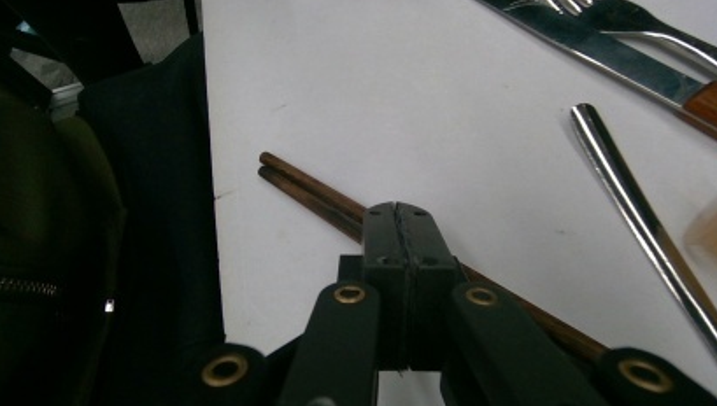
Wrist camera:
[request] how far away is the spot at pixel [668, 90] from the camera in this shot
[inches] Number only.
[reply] 5.0
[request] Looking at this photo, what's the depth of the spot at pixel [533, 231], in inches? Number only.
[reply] 4.6
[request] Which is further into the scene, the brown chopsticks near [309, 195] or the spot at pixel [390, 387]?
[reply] brown chopsticks near [309, 195]
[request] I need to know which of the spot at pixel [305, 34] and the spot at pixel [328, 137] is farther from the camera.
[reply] spot at pixel [305, 34]
